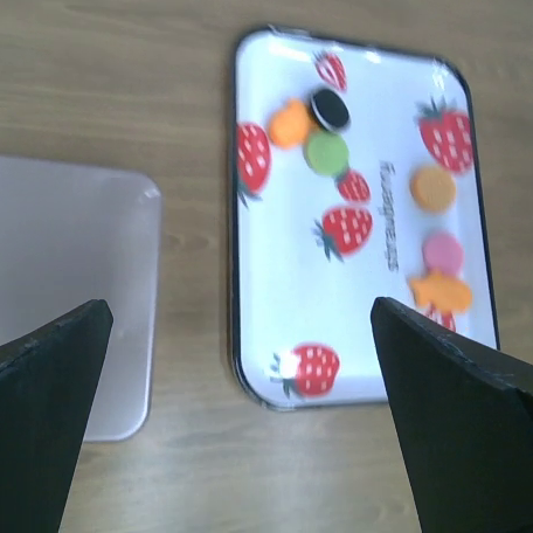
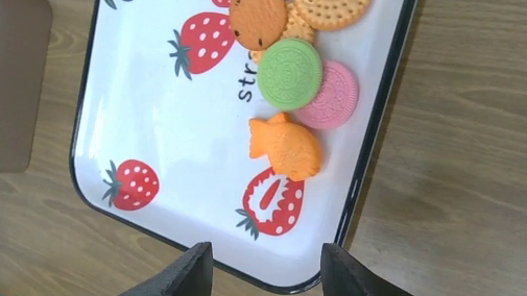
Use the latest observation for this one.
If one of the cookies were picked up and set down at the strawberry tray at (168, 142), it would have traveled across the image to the left.
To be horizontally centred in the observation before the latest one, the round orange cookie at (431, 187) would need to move left.
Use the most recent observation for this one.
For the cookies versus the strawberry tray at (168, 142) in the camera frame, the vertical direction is up.
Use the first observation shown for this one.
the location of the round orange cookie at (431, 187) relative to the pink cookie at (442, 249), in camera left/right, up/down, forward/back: 1 cm left, 6 cm up and 1 cm forward
